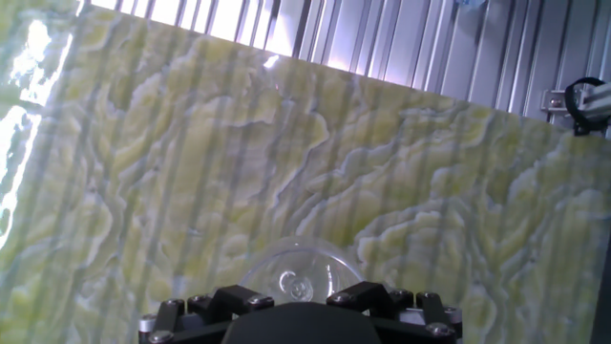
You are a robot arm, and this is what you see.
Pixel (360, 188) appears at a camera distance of 57 centimeters.
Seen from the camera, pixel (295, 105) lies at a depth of 57 centimeters.
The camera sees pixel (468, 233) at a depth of 58 centimeters.
